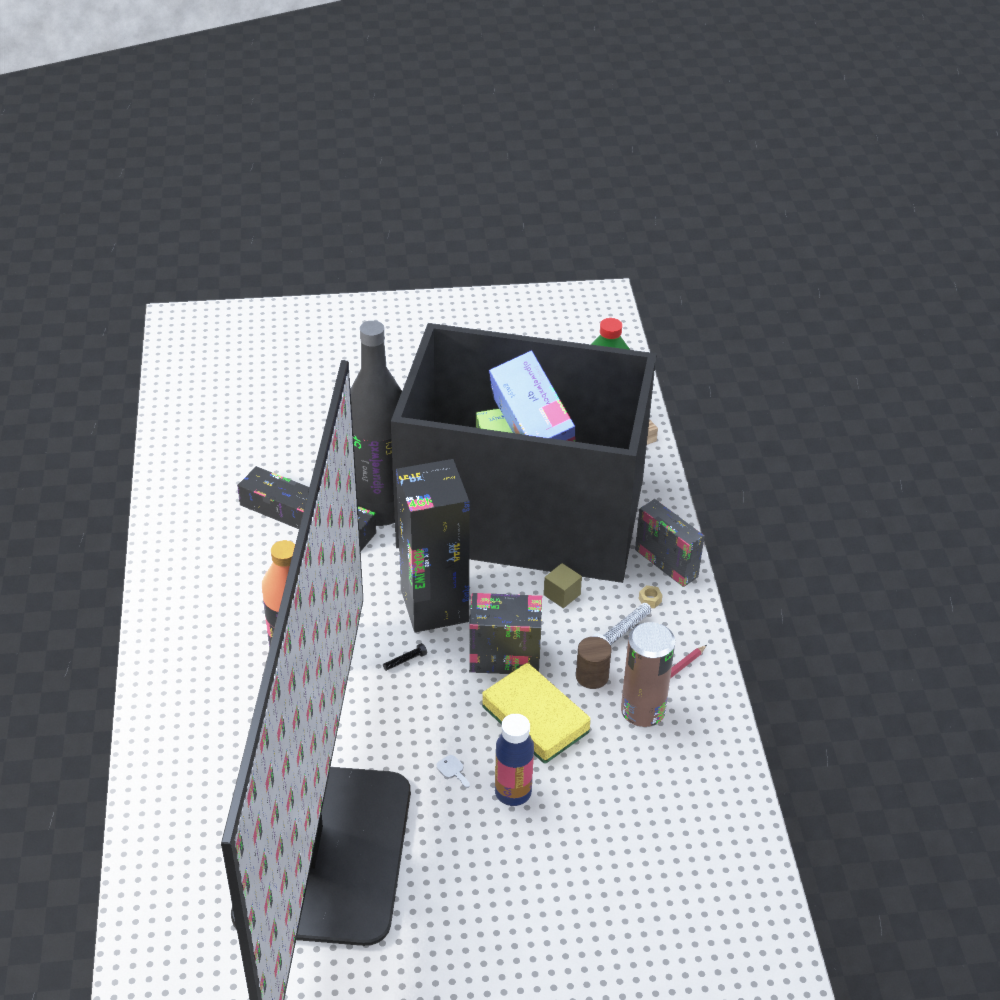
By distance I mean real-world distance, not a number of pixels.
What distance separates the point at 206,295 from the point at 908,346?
1.559m

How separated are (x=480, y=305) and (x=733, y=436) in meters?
0.959

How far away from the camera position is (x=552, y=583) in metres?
2.002

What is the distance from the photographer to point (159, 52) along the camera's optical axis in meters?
4.371

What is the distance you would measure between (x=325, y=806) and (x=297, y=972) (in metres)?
0.200

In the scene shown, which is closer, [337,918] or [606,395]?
[337,918]

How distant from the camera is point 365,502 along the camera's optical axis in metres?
2.092

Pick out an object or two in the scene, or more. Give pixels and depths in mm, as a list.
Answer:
- nut (650, 592): 2029 mm
- box (504, 632): 1883 mm

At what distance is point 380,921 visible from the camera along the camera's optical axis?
5.502ft

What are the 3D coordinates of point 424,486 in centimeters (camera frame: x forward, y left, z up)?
(186.4, 8.8, 1.6)

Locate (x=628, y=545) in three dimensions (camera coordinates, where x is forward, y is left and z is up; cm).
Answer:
(204.3, -16.5, -5.8)

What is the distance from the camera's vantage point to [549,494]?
6.452 feet

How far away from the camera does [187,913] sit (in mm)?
1691

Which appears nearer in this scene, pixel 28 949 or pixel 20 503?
pixel 28 949

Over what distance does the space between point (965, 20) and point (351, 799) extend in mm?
3608

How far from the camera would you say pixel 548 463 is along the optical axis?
1931 mm

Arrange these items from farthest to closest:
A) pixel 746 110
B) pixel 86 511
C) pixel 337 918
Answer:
pixel 746 110 > pixel 86 511 > pixel 337 918

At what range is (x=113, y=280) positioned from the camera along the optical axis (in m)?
3.613
